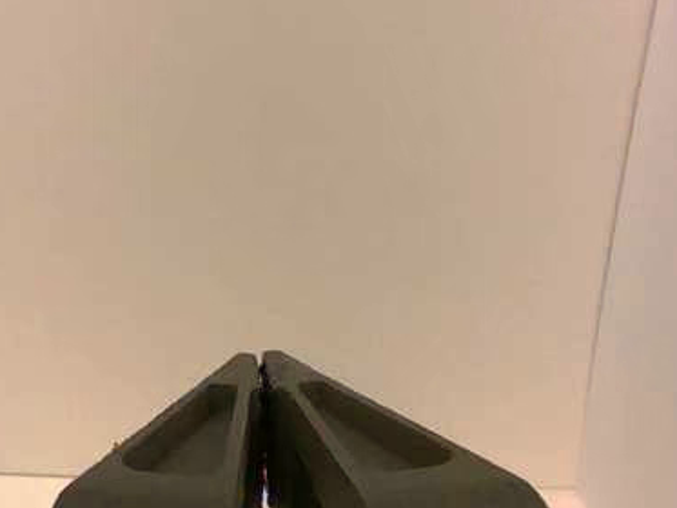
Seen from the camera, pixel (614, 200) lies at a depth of 0.62 m.
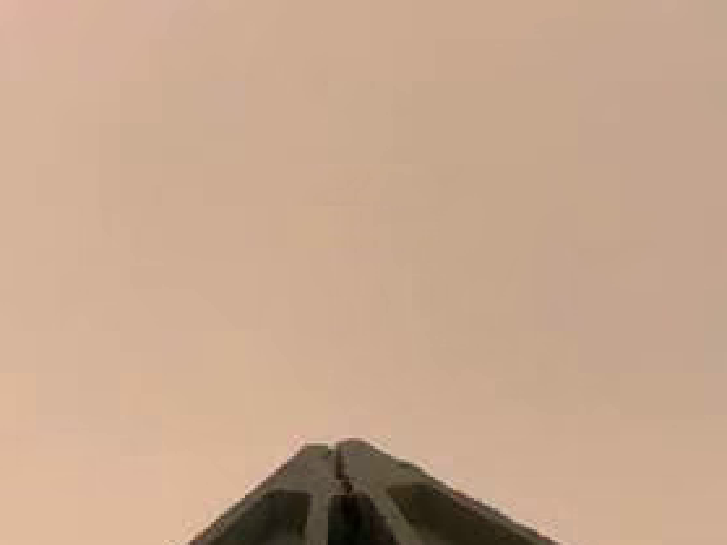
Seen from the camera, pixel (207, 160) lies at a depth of 0.58 m.
